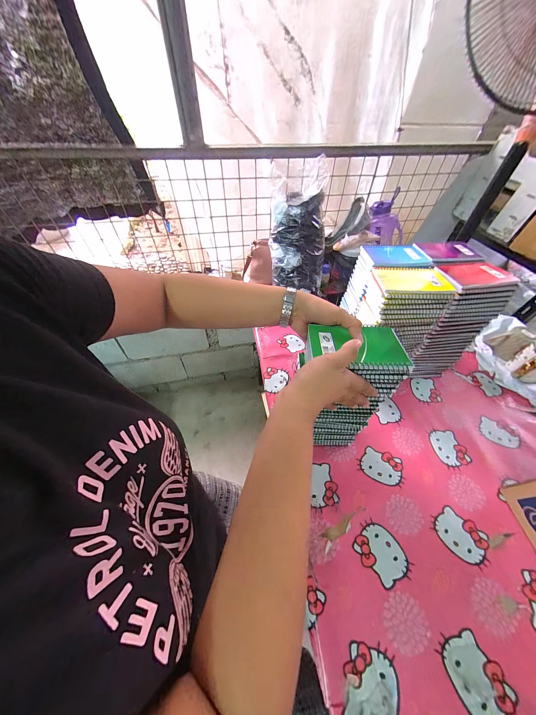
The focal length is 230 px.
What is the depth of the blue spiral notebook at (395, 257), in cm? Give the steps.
Endpoints: (357, 259), (430, 259)
Real size ≈ 16.4 cm
Size in the image = 430 - 357 = 73 px
Distance from the camera = focal length · real size / size in the image = 230 · 16.4 / 73 = 51.7 cm
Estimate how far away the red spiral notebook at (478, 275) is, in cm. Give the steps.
Endpoints: (437, 266), (518, 282)
Real size ≈ 17.1 cm
Size in the image = √((518 - 437)² + (282 - 266)²) = 83 px
Distance from the camera = focal length · real size / size in the image = 230 · 17.1 / 83 = 47.4 cm
